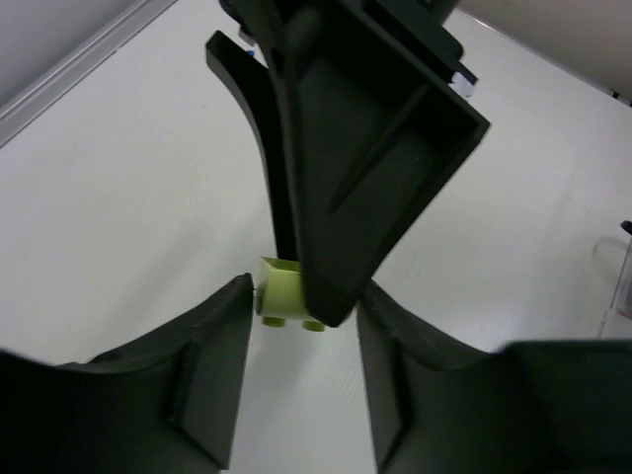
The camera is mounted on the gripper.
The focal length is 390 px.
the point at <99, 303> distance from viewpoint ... 39.2cm
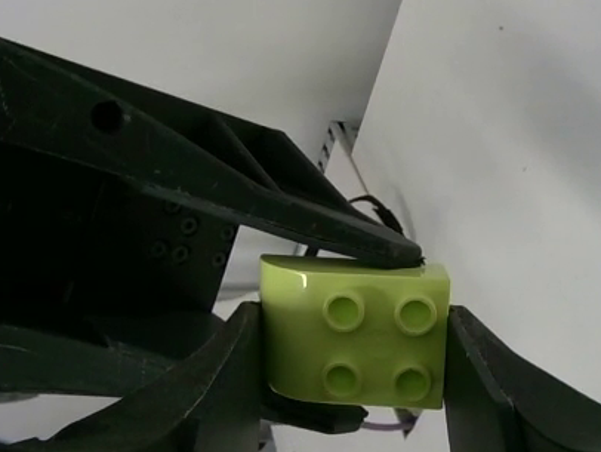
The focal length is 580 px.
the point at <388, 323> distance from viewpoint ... 13.1cm
